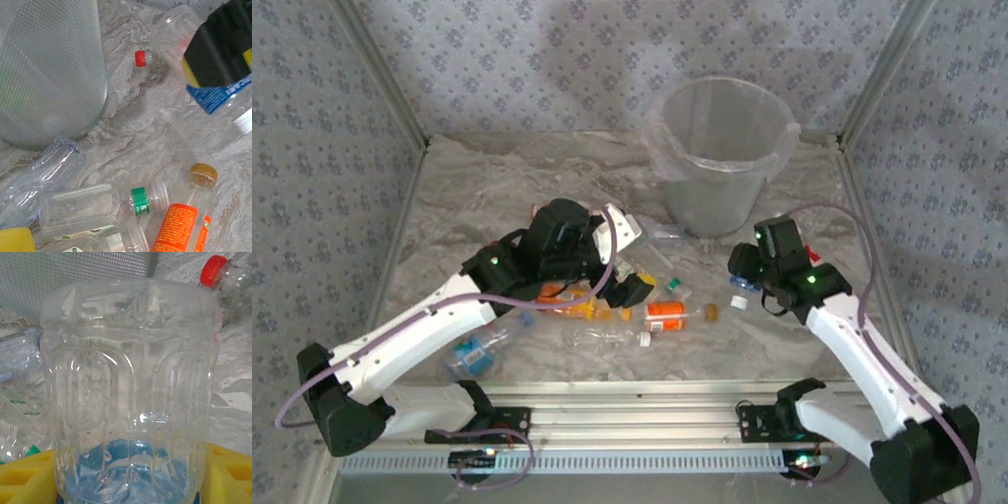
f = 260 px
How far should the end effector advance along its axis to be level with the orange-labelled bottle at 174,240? About 149 millimeters.
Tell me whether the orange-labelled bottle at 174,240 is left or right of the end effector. Right.
